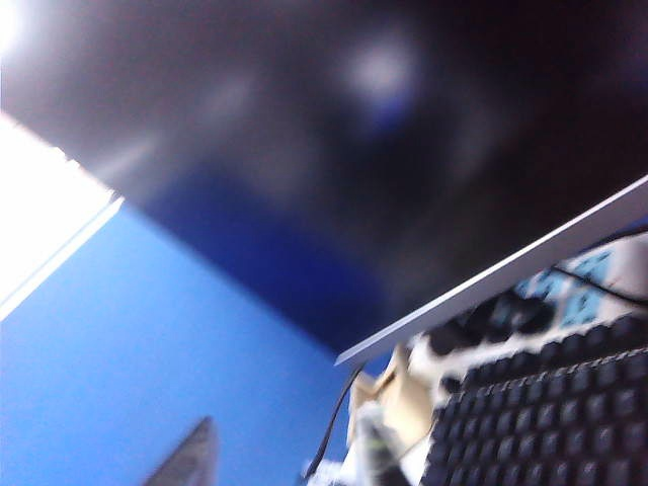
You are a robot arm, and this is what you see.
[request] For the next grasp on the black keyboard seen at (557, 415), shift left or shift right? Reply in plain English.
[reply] Measured against the claw, the black keyboard lies right.
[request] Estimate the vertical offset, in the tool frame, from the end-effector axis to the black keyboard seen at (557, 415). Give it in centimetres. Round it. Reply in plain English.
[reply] The gripper's vertical error to the black keyboard seen at (557, 415), expressed in its own frame, is 16 centimetres down.
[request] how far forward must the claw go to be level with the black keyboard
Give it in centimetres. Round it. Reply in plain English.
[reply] The along-axis distance from the fingertips to the black keyboard works out to 13 centimetres.
